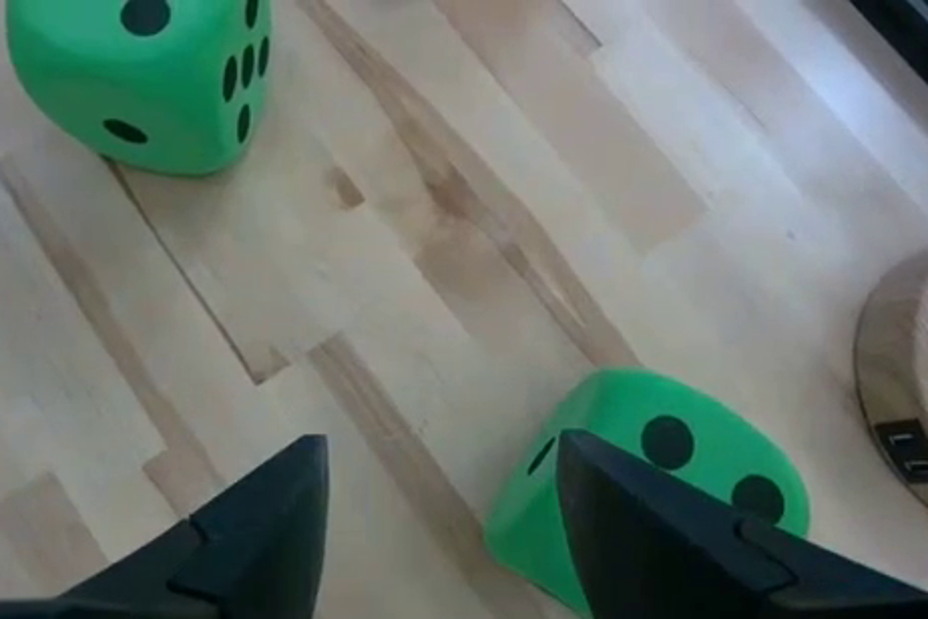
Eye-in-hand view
Question: Looking through the wrist camera, do I go up or down to face the bright green die seen at (141,71) head-on?
Answer: up

Question: Sideways adjustment for the bright green die seen at (141,71), in cm?
Answer: left by 9.8

Question: Distance from the jaw tips to the bright green die seen at (141,71) along the approach axis, in cm?
Answer: 15.0

